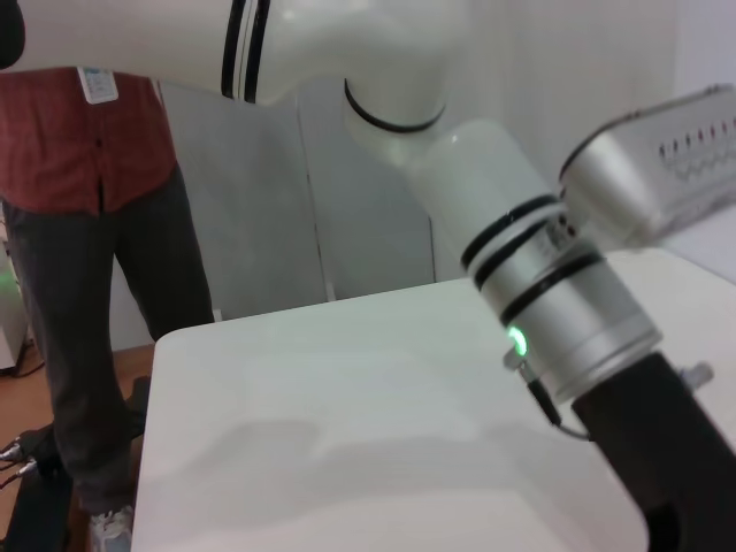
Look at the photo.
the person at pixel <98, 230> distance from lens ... 114.5 centimeters
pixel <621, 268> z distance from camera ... 77.5 centimeters
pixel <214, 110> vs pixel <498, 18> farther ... pixel <214, 110>
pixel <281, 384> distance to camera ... 60.6 centimeters
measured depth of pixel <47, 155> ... 105.0 centimeters
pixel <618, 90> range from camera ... 114.5 centimeters
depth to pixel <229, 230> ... 193.4 centimeters
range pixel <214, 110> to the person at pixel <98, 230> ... 74.8 centimeters
